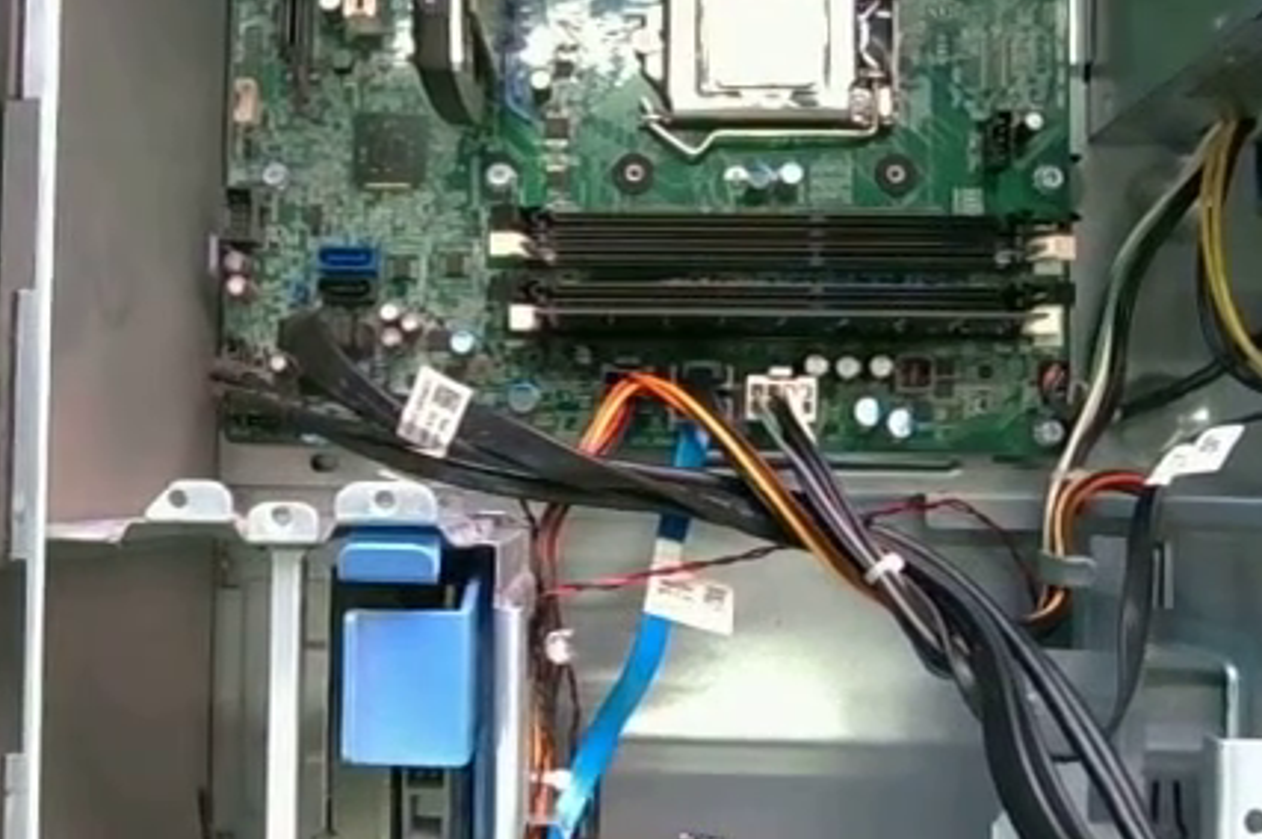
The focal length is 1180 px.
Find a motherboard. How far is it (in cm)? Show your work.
Pixel: (648, 45)
Edge pixels: (229, 96), (1068, 96)
Apparent size = 1068 - 229 = 839 px
Actual size ≈ 24.2 cm
Distance = focal length · actual size / apparent size = 1180 · 24.2 / 839 = 34.0 cm
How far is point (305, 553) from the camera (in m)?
0.204
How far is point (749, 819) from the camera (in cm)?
34.8
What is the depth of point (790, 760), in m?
0.349
